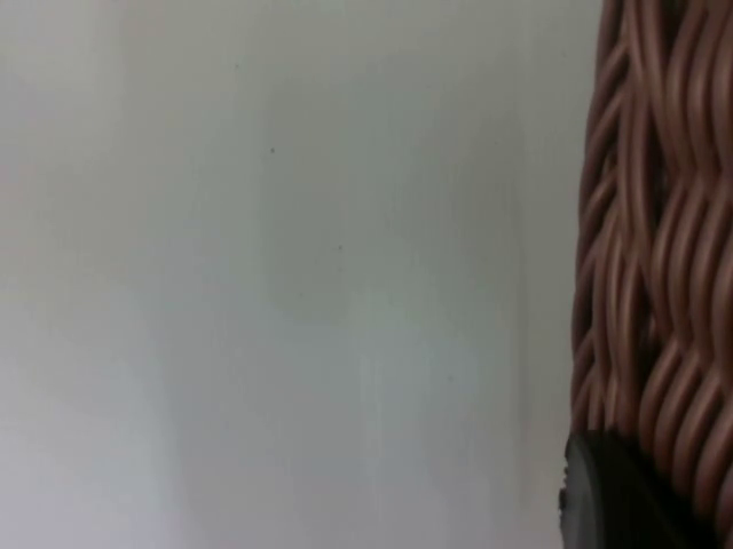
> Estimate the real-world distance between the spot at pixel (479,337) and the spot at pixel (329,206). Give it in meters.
Around 0.066 m
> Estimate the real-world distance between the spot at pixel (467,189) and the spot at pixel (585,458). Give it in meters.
Around 0.103 m
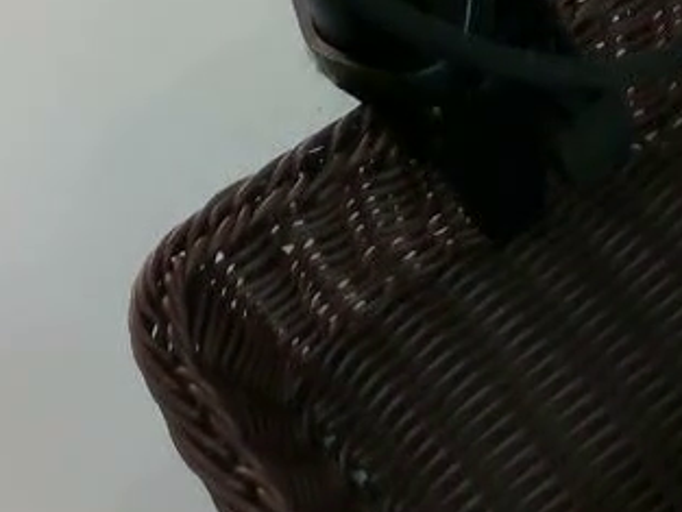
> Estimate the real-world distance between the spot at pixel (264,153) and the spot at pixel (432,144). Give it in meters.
Around 0.122 m
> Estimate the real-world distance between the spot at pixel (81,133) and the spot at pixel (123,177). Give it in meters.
Around 0.024 m
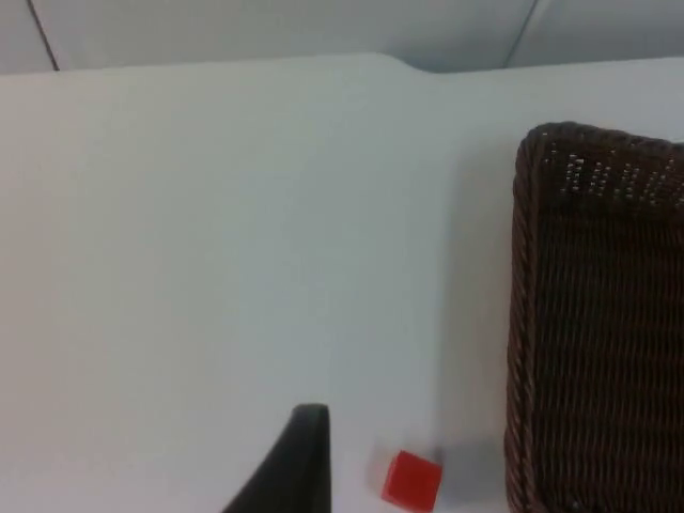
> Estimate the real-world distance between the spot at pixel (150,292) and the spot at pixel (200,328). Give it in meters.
Around 0.045 m
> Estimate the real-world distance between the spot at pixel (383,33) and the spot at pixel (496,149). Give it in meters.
Around 0.137 m
